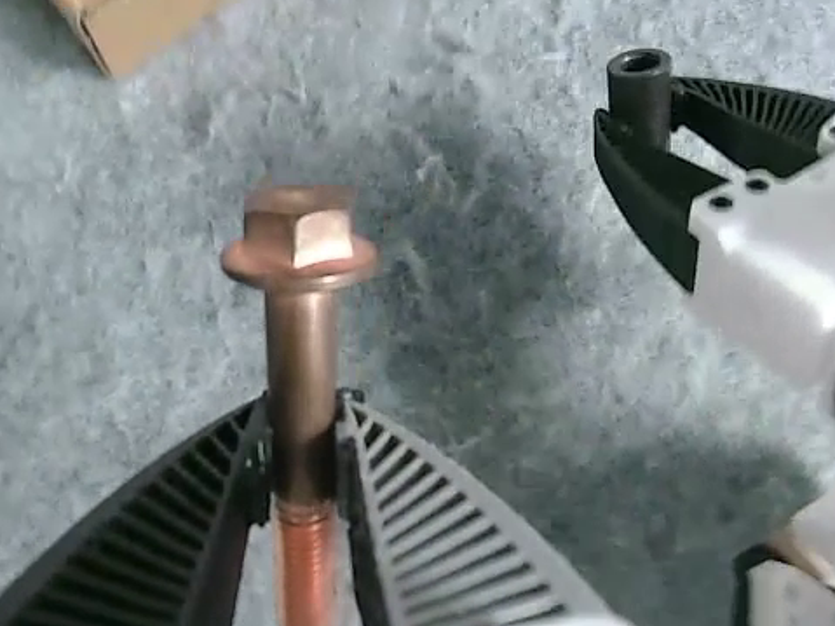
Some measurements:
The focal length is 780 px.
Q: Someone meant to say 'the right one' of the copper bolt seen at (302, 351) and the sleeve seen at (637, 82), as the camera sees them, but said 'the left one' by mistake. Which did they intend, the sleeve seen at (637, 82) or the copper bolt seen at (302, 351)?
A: The sleeve
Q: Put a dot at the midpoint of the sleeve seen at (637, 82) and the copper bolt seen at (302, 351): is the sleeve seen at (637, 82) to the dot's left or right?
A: Right
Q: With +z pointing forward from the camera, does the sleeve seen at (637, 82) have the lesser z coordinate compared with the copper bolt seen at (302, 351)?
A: No
